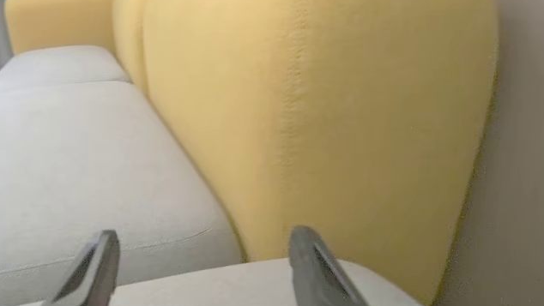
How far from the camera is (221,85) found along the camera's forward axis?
2.125ft

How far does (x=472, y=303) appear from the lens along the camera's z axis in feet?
2.272

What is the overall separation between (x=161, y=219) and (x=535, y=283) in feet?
1.665

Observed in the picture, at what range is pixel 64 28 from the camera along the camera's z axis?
8.022ft

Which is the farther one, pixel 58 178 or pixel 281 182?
pixel 58 178

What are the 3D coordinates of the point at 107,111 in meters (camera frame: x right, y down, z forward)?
(-0.412, -0.107, 1.030)

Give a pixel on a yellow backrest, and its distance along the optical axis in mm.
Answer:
[318,98], 496 mm

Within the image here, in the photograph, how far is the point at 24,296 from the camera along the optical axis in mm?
457

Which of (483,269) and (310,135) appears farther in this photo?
(483,269)

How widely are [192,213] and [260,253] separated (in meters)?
0.113

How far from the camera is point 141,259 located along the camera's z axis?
519 mm

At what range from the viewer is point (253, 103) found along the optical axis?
0.549 m

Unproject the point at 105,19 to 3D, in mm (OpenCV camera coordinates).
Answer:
(-993, -806, 2505)

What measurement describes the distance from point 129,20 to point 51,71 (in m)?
0.374

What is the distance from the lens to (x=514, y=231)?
61.5 centimetres

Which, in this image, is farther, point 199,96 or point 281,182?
point 199,96

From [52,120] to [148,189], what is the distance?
0.458 m

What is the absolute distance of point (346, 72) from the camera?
49.5 centimetres
